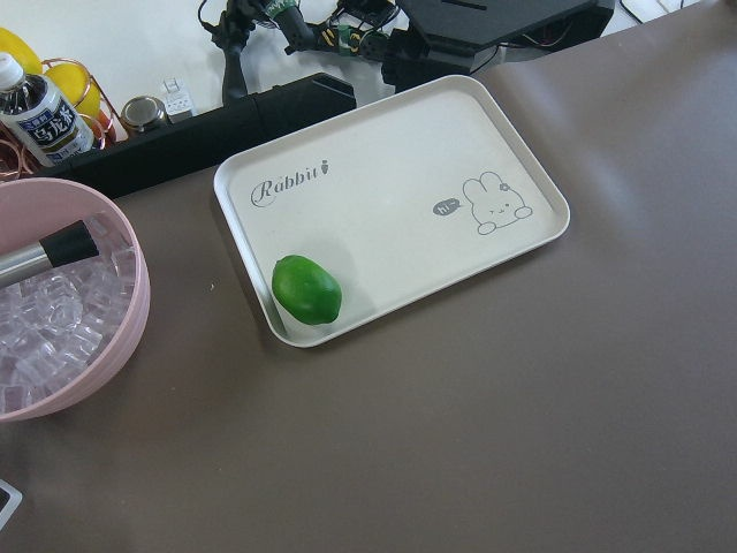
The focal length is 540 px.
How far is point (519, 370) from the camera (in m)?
0.464
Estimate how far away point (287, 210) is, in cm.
53.4
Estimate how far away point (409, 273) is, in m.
0.503
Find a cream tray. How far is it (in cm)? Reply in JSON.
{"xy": [390, 196], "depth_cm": 53.9}
